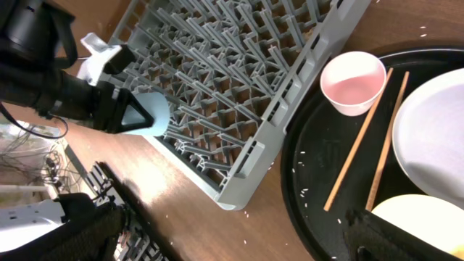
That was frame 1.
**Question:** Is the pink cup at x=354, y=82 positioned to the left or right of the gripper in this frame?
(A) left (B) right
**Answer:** B

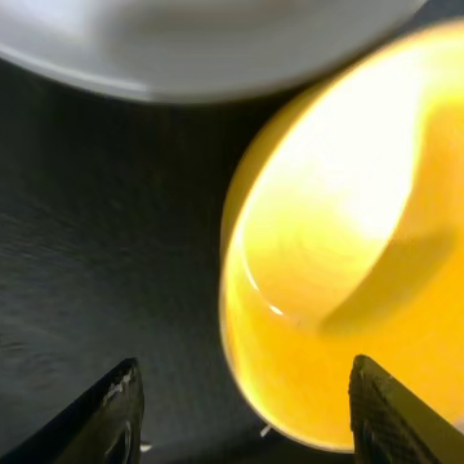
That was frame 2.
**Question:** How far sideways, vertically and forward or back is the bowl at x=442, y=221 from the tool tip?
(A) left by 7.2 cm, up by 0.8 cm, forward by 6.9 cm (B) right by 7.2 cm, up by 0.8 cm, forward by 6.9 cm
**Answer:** B

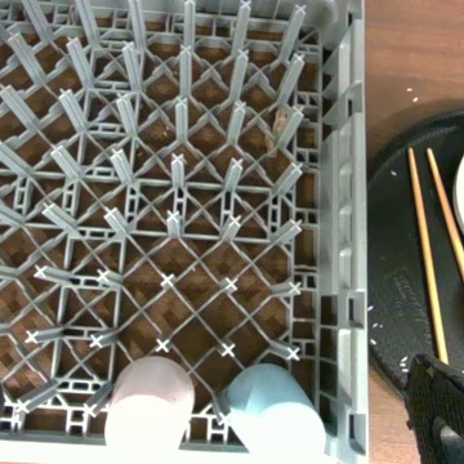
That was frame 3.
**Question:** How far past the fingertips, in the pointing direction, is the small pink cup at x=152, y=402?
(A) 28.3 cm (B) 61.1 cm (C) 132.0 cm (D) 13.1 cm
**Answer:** D

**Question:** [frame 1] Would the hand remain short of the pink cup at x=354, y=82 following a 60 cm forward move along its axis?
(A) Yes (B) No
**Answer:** B

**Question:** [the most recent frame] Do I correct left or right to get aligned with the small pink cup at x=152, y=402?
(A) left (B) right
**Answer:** A

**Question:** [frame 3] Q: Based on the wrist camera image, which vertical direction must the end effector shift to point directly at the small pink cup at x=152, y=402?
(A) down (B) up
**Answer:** A

